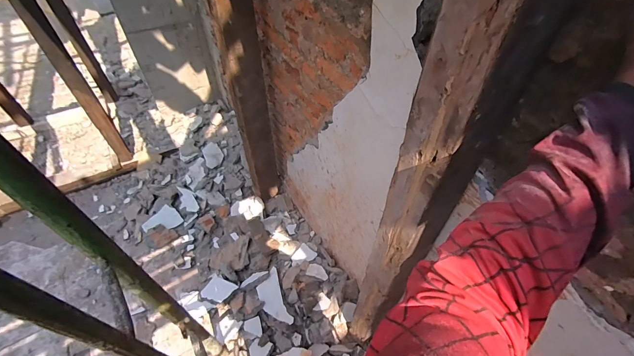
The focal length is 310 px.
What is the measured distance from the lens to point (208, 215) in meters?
1.617

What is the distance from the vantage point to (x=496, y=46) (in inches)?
11.06

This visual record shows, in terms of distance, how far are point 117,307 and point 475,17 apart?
0.594 meters

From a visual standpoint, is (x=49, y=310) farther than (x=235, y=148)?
No

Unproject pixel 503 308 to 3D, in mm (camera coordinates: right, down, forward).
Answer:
(145, 101, 238)

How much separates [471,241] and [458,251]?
13mm

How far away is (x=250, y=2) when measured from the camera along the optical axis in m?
0.948

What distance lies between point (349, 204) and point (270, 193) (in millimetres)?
653

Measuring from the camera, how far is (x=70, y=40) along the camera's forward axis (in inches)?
68.64

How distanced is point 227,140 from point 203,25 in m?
0.645

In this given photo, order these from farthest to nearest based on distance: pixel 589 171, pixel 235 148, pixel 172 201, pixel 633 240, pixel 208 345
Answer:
pixel 235 148, pixel 172 201, pixel 208 345, pixel 633 240, pixel 589 171

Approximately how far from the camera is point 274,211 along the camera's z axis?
5.178 ft

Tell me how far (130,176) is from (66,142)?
55.5 centimetres

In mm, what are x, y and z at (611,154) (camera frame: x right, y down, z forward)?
(230, -18, 235)

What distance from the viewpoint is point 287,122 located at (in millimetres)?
1272

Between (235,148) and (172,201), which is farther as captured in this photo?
(235,148)

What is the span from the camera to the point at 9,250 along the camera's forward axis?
4.977 ft

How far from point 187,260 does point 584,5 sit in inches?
61.85

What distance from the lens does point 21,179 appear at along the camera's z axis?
0.387m

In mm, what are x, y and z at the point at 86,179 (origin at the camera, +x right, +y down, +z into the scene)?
(-1235, 9, 1719)

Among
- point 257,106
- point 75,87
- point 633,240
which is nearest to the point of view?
point 633,240

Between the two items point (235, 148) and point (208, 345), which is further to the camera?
point (235, 148)

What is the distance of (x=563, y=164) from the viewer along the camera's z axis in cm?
24.3
